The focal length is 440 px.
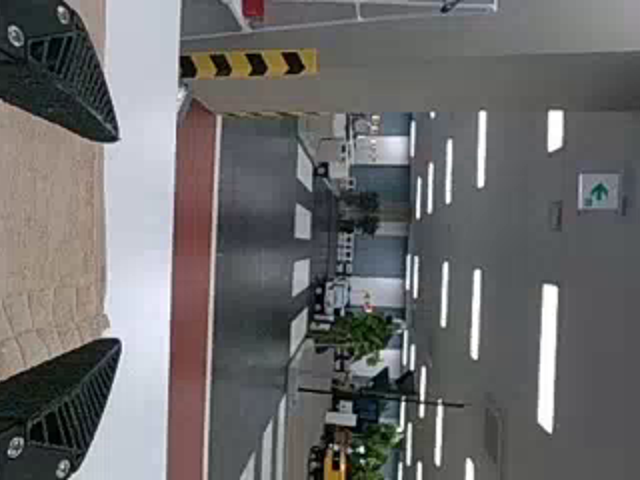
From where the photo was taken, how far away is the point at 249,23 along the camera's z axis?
81.28 inches

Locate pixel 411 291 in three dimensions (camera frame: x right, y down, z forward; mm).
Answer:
(2332, 1323, 11503)

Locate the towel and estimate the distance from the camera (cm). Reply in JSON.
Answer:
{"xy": [37, 211], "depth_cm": 31.8}

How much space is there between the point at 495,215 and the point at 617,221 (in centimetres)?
275.4

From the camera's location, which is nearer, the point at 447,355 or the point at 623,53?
the point at 623,53

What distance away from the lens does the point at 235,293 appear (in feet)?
12.245

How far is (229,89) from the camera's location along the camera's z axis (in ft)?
8.087

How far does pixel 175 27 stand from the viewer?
56.4 cm

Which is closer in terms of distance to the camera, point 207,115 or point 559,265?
point 207,115

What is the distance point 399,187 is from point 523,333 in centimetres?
757.1

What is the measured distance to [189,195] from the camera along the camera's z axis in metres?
2.709

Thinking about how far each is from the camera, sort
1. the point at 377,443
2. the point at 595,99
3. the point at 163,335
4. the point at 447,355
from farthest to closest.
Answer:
1. the point at 377,443
2. the point at 447,355
3. the point at 595,99
4. the point at 163,335

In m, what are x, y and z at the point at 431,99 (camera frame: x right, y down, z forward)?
(0.640, -0.823, 2.579)

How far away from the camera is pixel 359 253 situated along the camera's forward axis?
11.870 metres

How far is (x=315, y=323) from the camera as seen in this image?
30.314ft

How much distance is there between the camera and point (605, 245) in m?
3.090

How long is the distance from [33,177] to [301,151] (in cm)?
690.7

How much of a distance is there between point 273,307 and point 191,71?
11.571 feet
